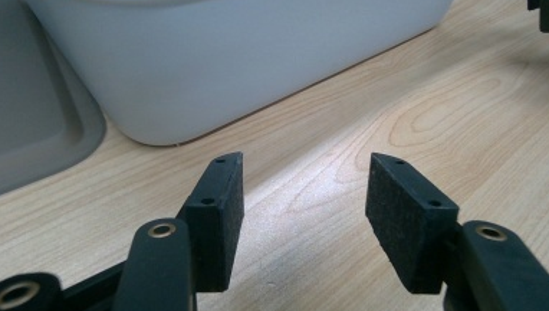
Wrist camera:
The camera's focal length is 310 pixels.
Q: Do you think the divided tray @ 259,59 or point 72,91 is closer to the camera? Tell me briefly.
A: The divided tray @ 259,59 is closer.
Q: Depth to point 384,125, please. Measure in centimetres. Tell me briefly.
A: It's about 18.7 cm away.
Q: Quick one: how much further out is point 170,136 than point 108,280? Measure in centimetres. Tell me briefly.
A: The gap is 8.6 cm.
Q: how far between point 108,280 and the divided tray @ 259,59
Measure in centimetres. Tell me briefly.
A: 11.4 cm
Q: How much distance lies between point 191,94 and point 370,272, point to point? Measure in centimetres. Tell me briefly.
A: Around 10.5 cm.
